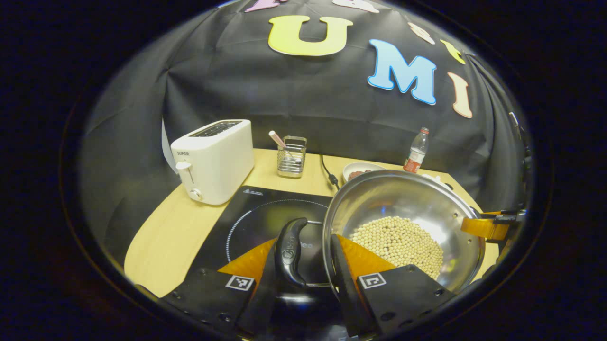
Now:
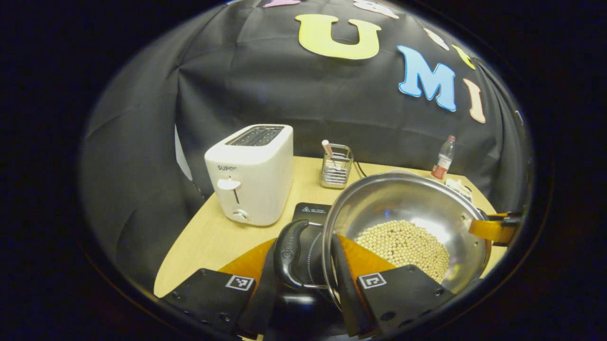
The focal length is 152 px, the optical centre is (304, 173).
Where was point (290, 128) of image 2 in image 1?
[247, 121]
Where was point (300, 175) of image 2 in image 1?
[261, 165]
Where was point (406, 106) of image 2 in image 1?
[376, 99]
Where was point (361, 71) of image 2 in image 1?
[328, 66]
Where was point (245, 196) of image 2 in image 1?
[198, 177]
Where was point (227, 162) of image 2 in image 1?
[183, 148]
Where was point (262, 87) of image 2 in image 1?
[234, 86]
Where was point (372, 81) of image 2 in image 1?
[338, 75]
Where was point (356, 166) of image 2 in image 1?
[320, 158]
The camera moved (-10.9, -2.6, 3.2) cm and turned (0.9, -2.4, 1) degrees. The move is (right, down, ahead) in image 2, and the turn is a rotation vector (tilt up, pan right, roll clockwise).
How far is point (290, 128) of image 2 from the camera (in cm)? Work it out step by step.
In image 1: (247, 121)
Lens distortion: too large to triangulate
Estimated depth: about 34.9 cm
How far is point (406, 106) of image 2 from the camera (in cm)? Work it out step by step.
In image 1: (376, 99)
Lens distortion: too large to triangulate
Estimated depth: about 44.5 cm
